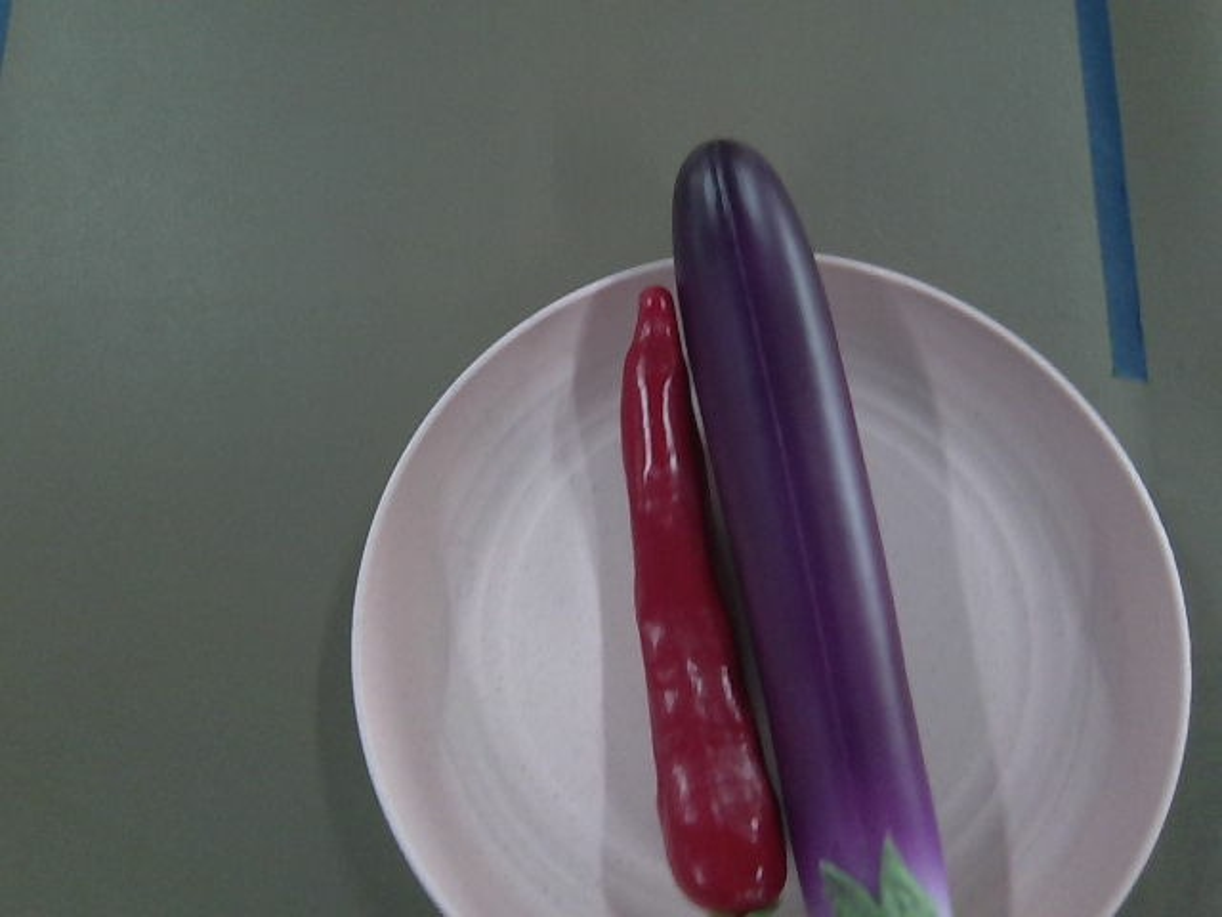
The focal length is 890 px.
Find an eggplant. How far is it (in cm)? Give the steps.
Location: (783, 440)
Edge pixels: (729, 551), (874, 519)
Size in the image = sqrt((874 - 729)**2 + (551 - 519)**2) = 148 px
True size ~ 3.8 cm
Depth = focal length * true size / size in the image = 890 * 3.8 / 148 = 22.9 cm
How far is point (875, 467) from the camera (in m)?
0.26
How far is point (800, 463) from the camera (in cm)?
22.4
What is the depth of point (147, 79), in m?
0.32
